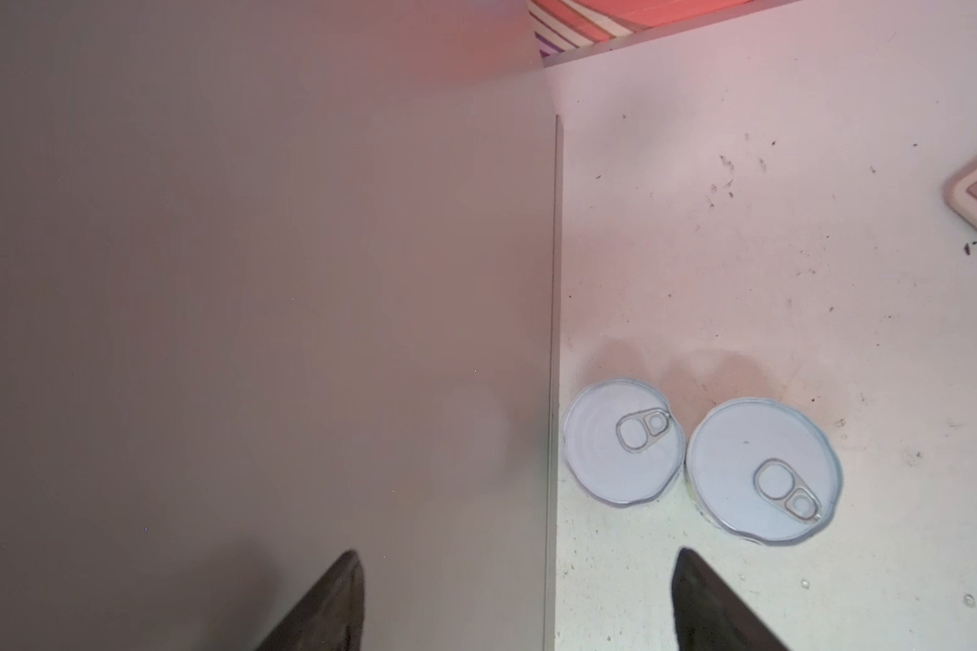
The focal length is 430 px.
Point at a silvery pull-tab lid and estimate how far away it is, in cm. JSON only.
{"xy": [621, 441], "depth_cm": 26.1}
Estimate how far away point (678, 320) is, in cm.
33.5
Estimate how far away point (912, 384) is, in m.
0.273
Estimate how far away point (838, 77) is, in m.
0.355
